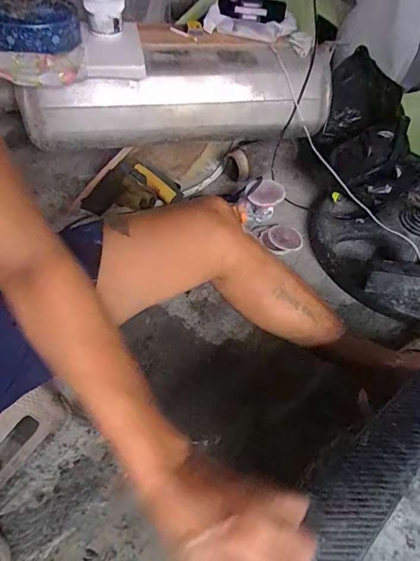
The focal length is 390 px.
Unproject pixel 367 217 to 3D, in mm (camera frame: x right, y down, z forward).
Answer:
(412, -164, 1032)

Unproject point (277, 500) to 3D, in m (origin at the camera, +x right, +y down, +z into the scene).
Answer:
(0.058, 0.189, 0.340)

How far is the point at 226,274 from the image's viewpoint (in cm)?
58.5

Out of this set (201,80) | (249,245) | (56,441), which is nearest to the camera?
(249,245)

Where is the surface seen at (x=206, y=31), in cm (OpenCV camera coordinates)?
(-0.8, -63.3, 100.5)

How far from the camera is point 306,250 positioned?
1.013 m

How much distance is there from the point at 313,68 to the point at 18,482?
3.718ft

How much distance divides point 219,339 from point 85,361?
1.615 ft

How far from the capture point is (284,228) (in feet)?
3.483

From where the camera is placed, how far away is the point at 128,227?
0.550 m

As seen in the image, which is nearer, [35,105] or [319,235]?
[35,105]

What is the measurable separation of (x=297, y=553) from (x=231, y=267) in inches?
13.85

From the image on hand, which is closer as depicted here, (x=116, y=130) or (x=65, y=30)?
(x=65, y=30)

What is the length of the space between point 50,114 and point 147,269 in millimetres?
535

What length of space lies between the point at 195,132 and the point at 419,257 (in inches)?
24.42

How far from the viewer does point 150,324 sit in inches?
34.59

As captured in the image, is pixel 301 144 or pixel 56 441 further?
pixel 301 144

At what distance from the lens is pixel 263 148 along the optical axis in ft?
3.611

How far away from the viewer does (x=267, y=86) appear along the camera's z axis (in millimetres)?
982

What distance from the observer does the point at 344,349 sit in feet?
2.452

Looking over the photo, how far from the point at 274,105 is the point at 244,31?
20.2cm

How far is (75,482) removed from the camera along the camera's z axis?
652mm

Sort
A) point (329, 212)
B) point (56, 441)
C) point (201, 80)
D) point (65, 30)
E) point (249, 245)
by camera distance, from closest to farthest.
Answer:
point (249, 245), point (56, 441), point (65, 30), point (201, 80), point (329, 212)
